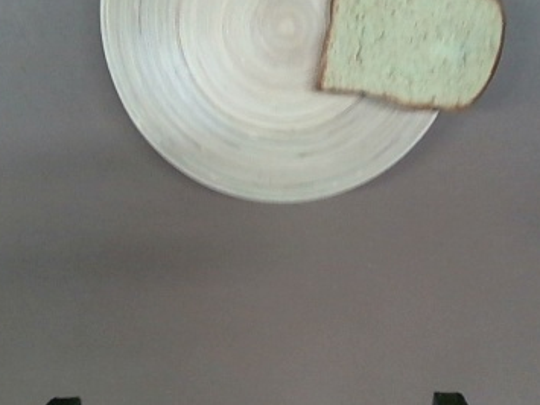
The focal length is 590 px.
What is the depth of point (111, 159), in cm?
55.5
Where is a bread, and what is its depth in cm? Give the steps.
Position in the image: (412, 40)
Edges: (330, 21), (499, 52)
Size in the image = √((499 − 330)² + (52 − 21)²) = 172 px
Actual size ≈ 14.0 cm
Distance from the camera = focal length × actual size / size in the image = 590 × 14.0 / 172 = 48.0 cm
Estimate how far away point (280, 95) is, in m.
0.533
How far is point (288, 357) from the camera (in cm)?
60.0
